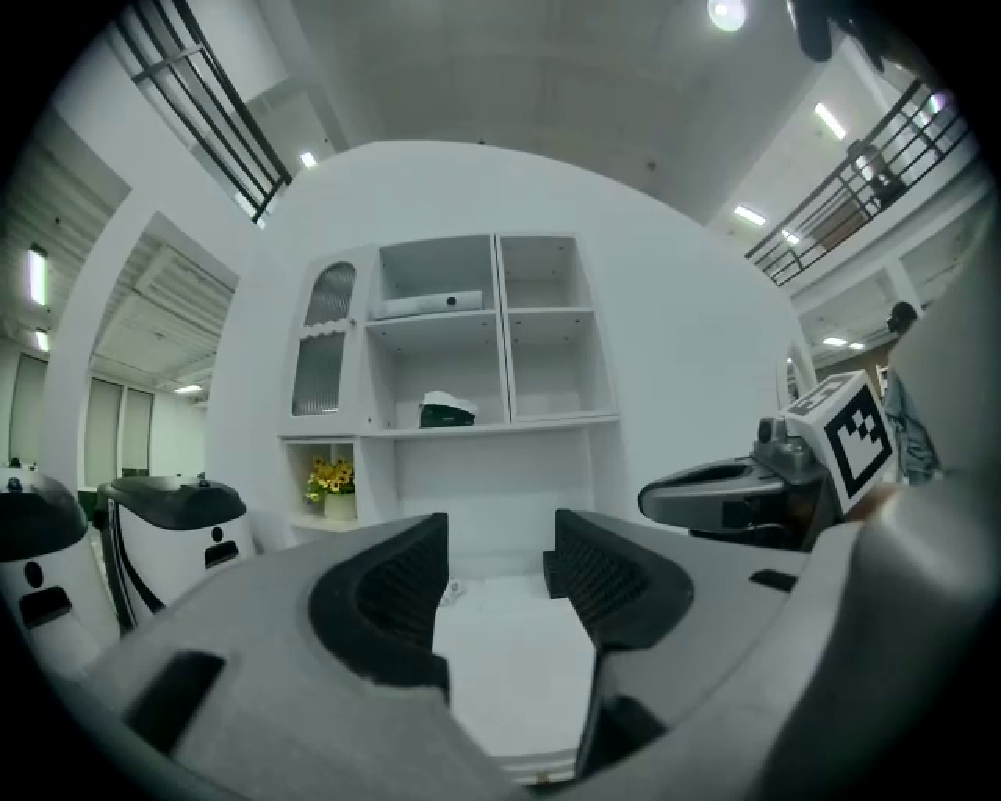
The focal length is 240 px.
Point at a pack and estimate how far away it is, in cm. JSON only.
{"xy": [444, 412], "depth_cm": 61.6}
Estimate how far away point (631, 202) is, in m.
1.033
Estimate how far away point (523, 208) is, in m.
0.996
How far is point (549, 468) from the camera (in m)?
0.793
